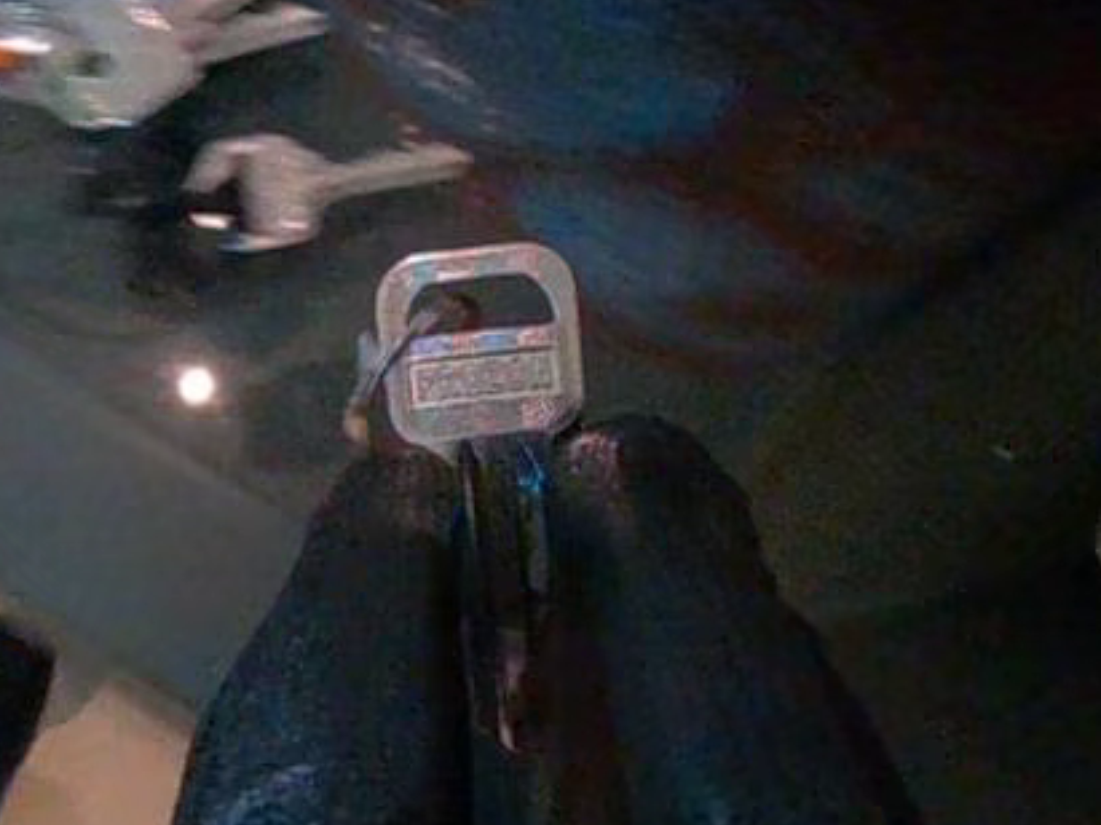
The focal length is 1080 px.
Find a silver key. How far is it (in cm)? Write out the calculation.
Location: (478, 384)
Endpoints: (468, 250), (491, 434)
Apparent span = √((491 − 468)² + (434 − 250)²) = 185 px
Physical span ≈ 1.7 cm
Distance = focal length × physical span ÷ apparent span = 1080 × 1.7 ÷ 185 = 9.9 cm
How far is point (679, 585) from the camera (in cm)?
6.9
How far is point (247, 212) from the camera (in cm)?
17.6
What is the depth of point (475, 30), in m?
0.191
